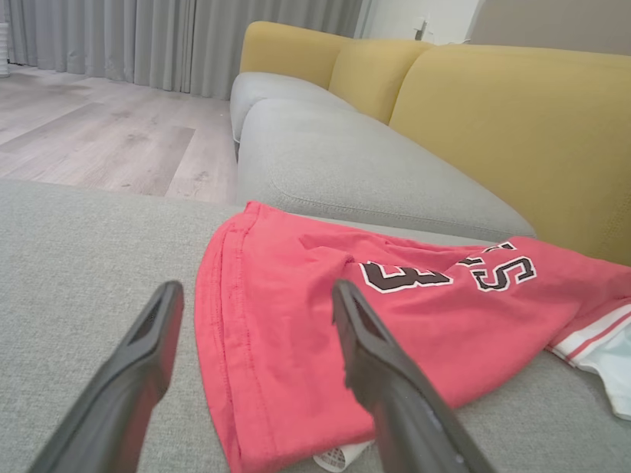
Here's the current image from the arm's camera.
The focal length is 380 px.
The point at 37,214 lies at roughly 32.3 cm from the camera.
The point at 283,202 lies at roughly 65.8 cm from the camera.
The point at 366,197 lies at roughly 69.8 cm from the camera.
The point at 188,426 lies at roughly 17.8 cm from the camera.
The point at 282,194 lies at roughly 66.7 cm from the camera.
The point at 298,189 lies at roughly 67.2 cm from the camera.
